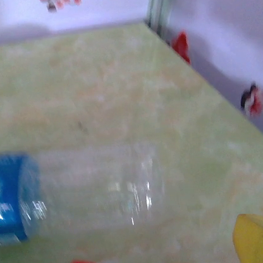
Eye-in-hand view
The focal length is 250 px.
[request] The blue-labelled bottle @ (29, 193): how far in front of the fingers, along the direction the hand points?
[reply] 63 mm
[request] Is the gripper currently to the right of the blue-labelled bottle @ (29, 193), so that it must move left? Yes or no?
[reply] Yes
